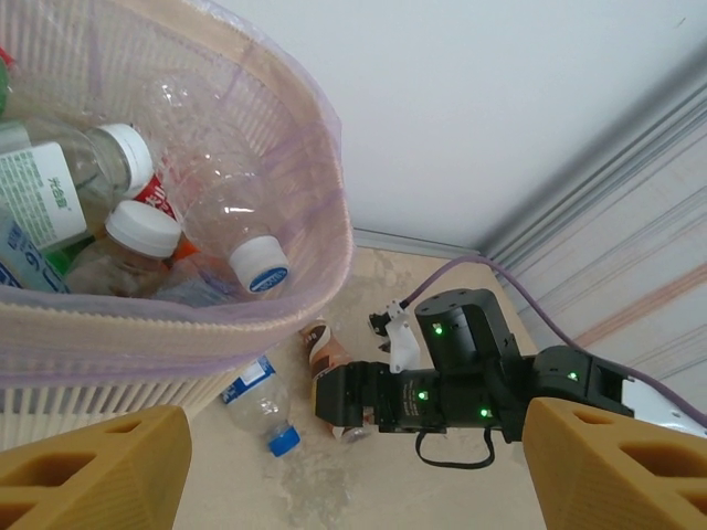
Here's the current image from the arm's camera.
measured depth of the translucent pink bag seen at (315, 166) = 27 cm
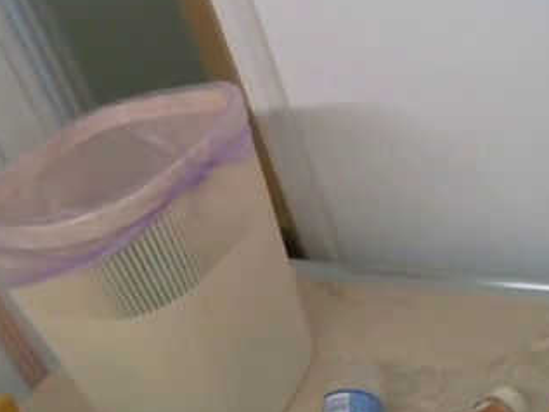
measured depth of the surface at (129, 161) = 78 cm
